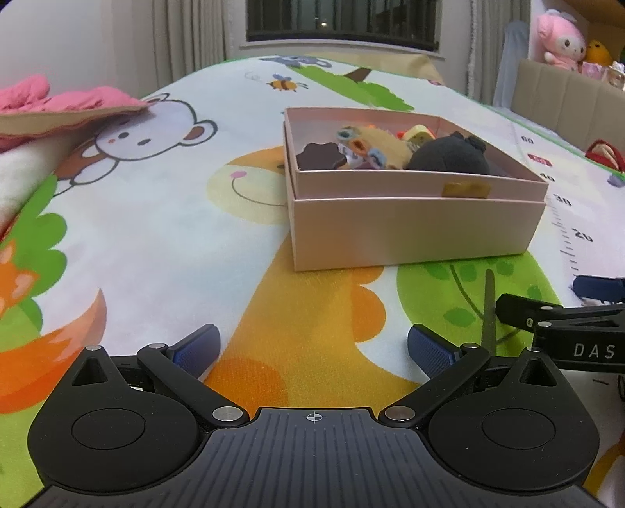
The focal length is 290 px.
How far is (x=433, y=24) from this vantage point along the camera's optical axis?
1.501m

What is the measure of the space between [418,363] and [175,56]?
2098mm

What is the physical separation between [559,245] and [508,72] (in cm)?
209.2

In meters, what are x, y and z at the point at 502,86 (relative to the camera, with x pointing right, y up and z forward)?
(1.358, 1.225, 1.500)

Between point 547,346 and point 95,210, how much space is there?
36.4cm

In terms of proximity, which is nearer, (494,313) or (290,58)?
(494,313)

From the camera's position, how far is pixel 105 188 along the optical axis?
26.3 centimetres

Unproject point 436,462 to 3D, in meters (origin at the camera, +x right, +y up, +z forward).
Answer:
(0.024, -0.040, 0.042)

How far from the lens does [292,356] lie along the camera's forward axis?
137mm

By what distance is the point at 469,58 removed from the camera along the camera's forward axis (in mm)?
1577

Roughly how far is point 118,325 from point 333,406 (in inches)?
5.35

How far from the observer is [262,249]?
20.2cm

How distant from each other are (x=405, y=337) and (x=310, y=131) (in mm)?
237

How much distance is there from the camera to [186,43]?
1.361 meters

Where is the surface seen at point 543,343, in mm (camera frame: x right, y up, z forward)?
(92, -34, 86)

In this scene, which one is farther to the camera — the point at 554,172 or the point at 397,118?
the point at 554,172

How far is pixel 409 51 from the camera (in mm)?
1629

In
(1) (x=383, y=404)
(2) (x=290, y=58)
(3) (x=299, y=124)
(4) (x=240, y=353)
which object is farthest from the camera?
(2) (x=290, y=58)

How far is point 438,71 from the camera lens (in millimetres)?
1711

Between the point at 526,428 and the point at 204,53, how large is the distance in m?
2.059

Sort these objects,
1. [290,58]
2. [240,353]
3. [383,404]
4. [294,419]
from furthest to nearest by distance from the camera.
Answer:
[290,58] > [240,353] > [383,404] > [294,419]

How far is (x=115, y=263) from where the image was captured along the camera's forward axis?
7.49 inches

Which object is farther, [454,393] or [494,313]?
[494,313]
